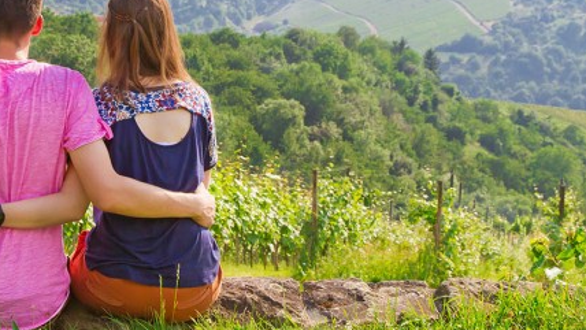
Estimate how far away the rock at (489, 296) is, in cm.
335.7
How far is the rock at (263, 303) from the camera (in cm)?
315.2
